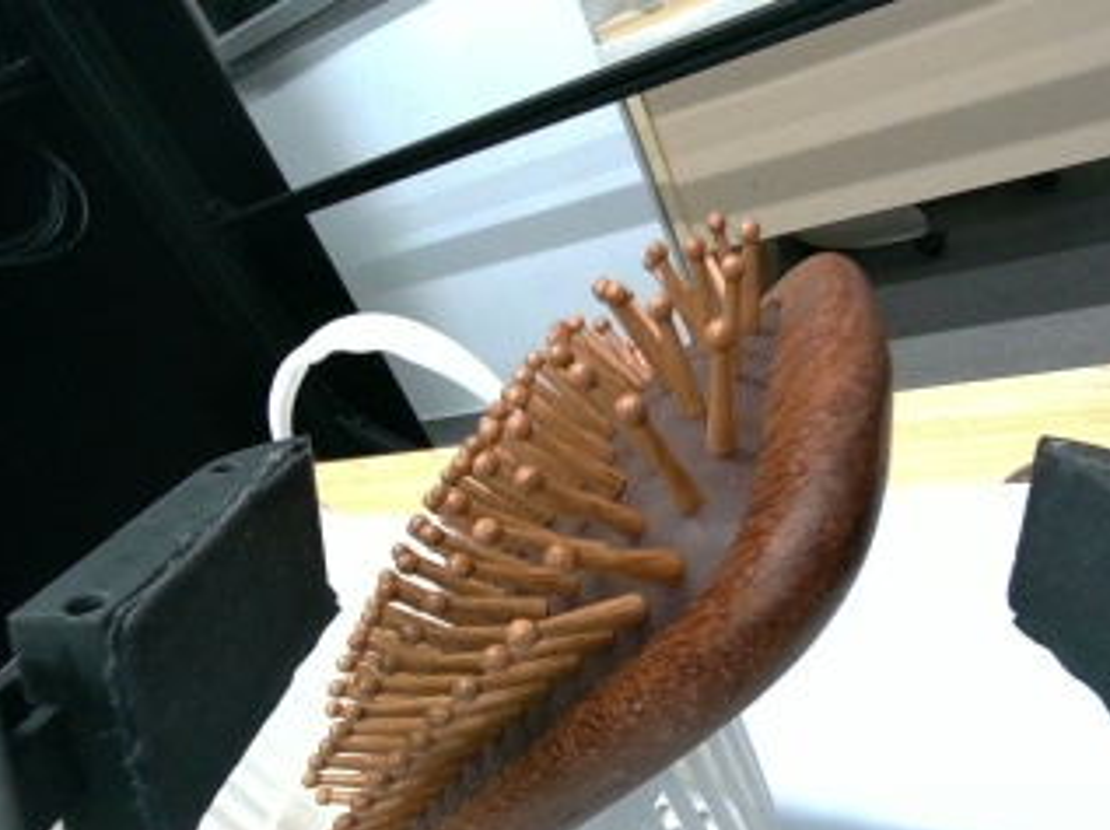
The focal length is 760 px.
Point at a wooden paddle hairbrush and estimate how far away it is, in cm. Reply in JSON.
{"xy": [611, 586], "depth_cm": 7.3}
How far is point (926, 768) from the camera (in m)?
0.200
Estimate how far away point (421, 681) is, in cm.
8.8
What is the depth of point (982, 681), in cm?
21.4
